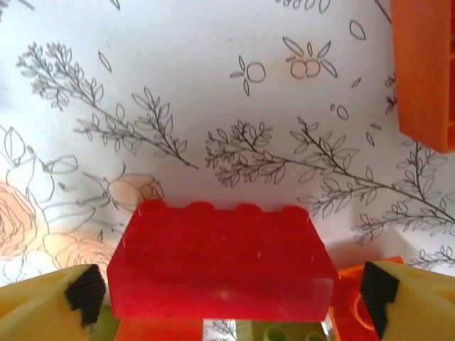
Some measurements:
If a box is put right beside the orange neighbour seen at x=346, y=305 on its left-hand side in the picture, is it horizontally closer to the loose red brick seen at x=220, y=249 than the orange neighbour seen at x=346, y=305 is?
yes
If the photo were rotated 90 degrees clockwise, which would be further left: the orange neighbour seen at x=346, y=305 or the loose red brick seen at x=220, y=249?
the orange neighbour
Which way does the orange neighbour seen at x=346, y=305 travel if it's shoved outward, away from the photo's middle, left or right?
right
